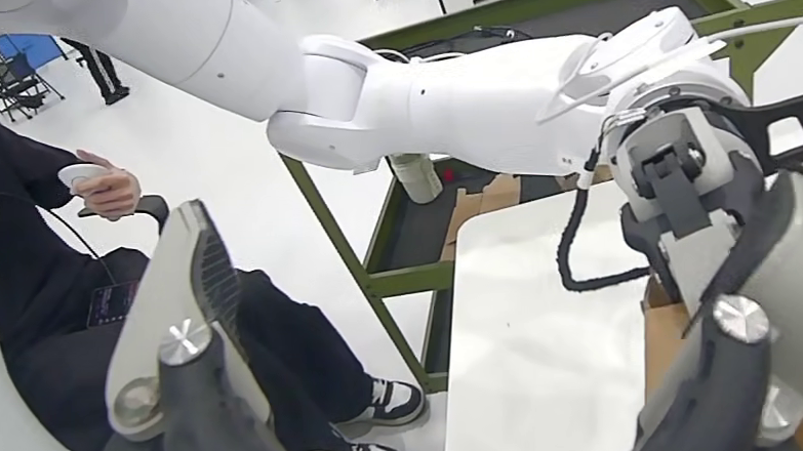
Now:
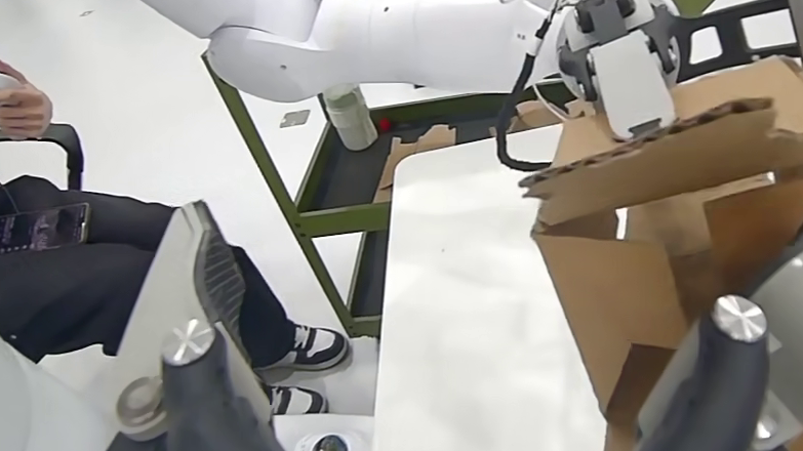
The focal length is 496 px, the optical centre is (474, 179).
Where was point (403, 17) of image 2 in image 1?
[438, 101]
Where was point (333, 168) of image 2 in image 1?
[401, 223]
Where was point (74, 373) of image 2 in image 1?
hidden
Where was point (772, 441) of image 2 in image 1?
on the gripper
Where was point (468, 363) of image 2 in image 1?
out of view
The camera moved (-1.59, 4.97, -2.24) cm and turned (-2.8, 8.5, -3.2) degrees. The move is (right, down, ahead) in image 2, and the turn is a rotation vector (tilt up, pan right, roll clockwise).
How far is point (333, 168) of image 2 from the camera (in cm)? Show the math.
In image 1: (401, 223)
Lens distortion: small
Without the rotation = (401, 223) rotated by (2.8, -8.5, 3.2) degrees = (322, 193)
Parallax in y = 193 - 168 = 25 px
Pixels from centre = 193 - 179 = 14 px
Depth = (focal length × move down - pixels from centre × move ahead) / parallax = (496 × 4.97 - 14 × (-2.24)) / 25 = (2465.12 - (-31.36)) / 25 = 2496.48 / 25 = 99.9 cm
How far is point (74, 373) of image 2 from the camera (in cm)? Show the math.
In image 1: hidden, so can't triangulate
Depth by eye ≈ 117.8 cm
